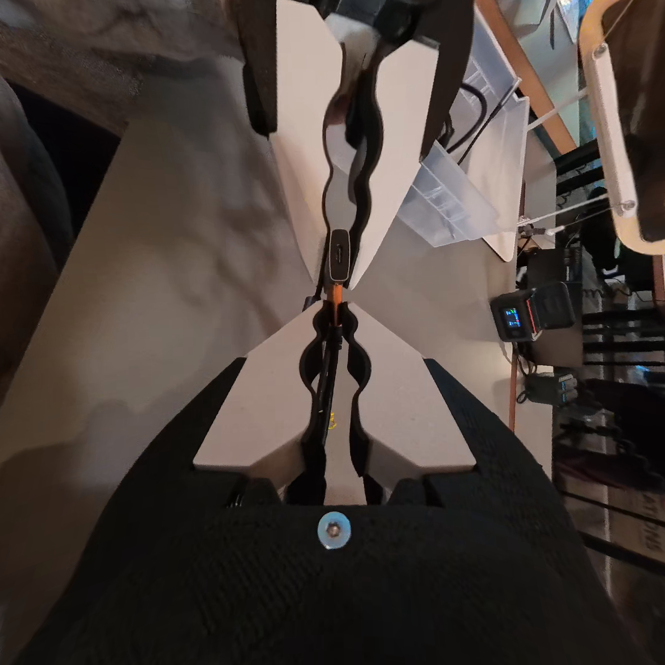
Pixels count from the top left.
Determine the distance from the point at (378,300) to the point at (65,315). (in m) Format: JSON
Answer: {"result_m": 0.267}
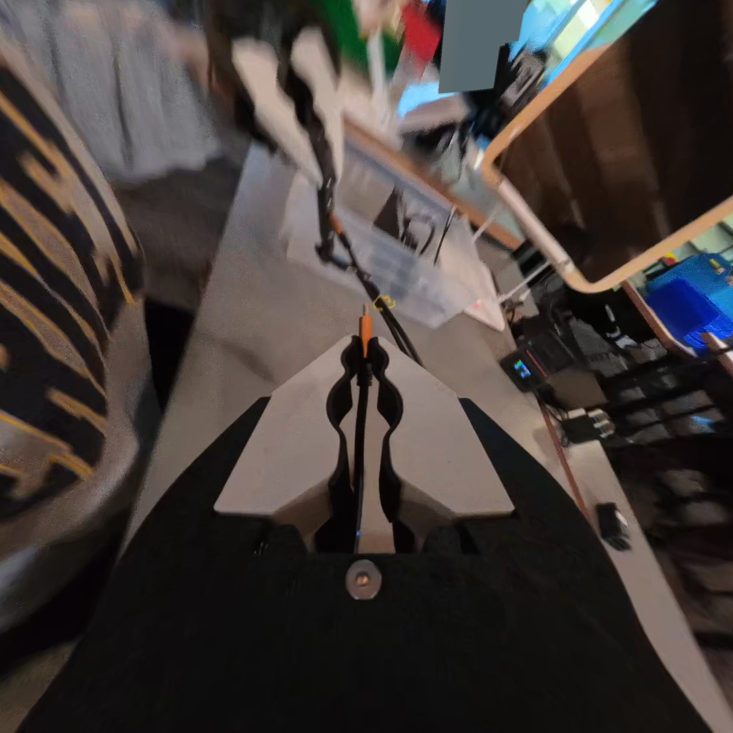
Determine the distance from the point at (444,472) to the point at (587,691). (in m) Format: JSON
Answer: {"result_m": 0.038}
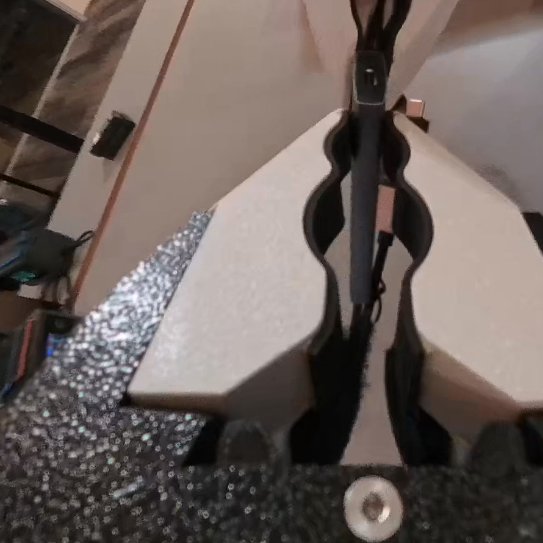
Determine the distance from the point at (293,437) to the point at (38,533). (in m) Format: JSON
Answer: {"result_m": 0.260}
